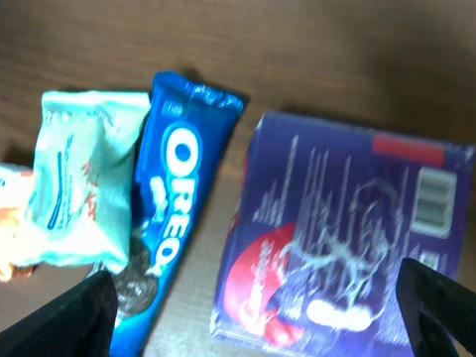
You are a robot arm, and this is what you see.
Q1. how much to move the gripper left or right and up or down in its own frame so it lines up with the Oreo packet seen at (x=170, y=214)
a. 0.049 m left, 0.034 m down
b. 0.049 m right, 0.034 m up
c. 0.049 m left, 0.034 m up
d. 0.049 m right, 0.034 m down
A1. a.

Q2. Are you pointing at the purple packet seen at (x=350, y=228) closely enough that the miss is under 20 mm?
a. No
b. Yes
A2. a.

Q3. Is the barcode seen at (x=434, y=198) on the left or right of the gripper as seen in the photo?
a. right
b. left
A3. a.

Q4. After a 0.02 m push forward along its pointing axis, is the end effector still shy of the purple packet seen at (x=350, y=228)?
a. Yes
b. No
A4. a.

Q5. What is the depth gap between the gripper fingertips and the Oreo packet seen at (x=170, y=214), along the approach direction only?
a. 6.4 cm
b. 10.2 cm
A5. b.

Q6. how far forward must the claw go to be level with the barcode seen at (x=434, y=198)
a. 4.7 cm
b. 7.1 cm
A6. b.

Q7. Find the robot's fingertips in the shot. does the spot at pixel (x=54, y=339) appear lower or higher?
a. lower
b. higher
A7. a.

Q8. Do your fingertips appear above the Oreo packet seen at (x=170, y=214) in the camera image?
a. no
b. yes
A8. a.

